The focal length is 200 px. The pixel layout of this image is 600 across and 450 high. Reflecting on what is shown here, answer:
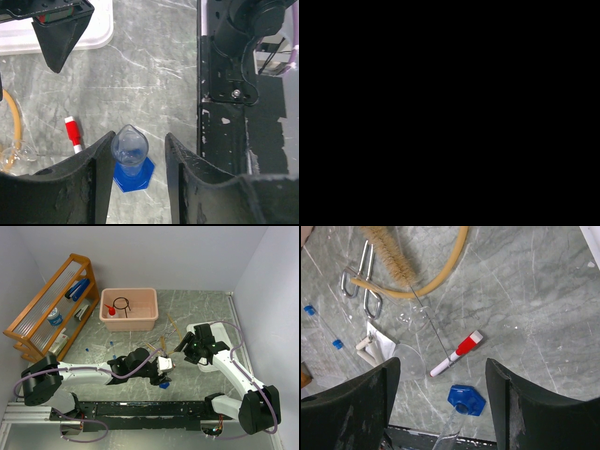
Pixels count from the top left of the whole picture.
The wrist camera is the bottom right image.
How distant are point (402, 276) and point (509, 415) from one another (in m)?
0.182

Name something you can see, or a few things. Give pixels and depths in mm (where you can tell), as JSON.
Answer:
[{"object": "red-and-white marker", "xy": [456, 354], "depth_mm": 245}, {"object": "clear funnel", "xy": [408, 359]}, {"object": "brush", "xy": [389, 254], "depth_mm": 212}, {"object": "clear tube rack", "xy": [314, 352]}]

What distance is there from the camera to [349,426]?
7.6cm

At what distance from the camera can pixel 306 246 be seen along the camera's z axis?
30.8cm

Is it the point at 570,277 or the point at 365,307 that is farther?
the point at 365,307

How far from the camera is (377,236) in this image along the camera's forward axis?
21.0 cm

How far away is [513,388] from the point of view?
8.6 centimetres

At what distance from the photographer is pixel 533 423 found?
0.063m

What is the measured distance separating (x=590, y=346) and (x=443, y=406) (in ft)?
0.749

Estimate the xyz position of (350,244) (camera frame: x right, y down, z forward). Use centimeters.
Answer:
(-13.0, -12.2, 26.0)

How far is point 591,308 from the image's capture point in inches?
6.33

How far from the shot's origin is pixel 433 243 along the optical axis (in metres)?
0.201

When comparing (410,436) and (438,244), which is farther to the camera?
(410,436)

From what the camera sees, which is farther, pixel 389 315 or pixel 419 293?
pixel 389 315

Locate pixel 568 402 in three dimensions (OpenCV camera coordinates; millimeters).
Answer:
(37, 20, 63)

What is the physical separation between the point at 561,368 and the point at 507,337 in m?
0.060

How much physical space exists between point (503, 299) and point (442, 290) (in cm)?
6.8

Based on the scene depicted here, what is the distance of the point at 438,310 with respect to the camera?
9.40 inches
